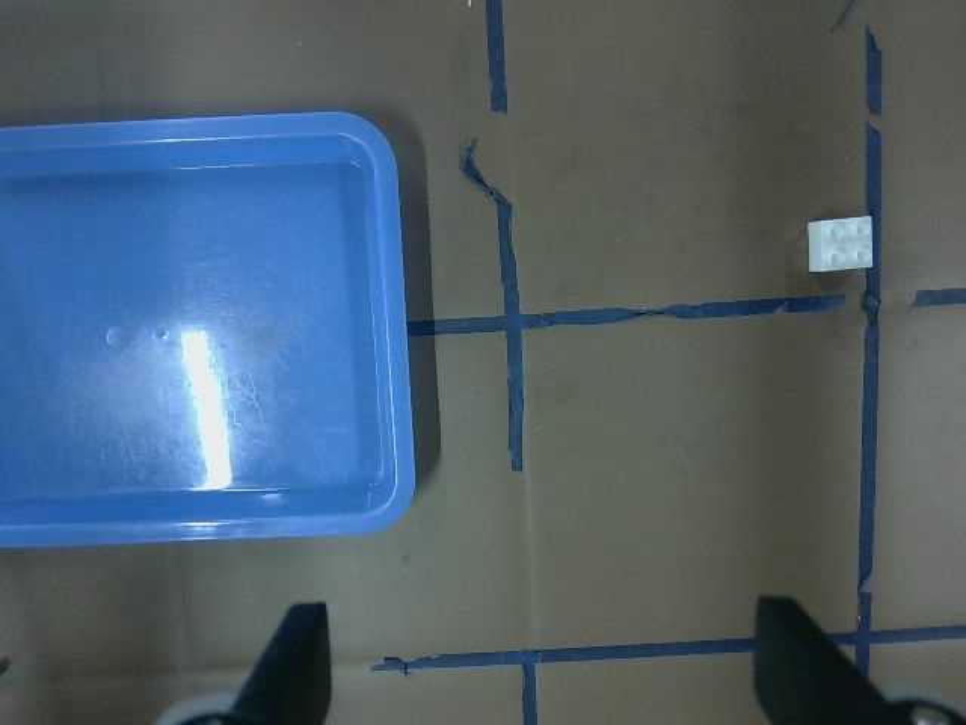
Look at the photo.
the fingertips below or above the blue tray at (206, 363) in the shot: below
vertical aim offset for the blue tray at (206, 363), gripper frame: 2.9 cm up
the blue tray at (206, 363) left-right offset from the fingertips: 20.1 cm to the left
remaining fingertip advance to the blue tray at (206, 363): 31.3 cm
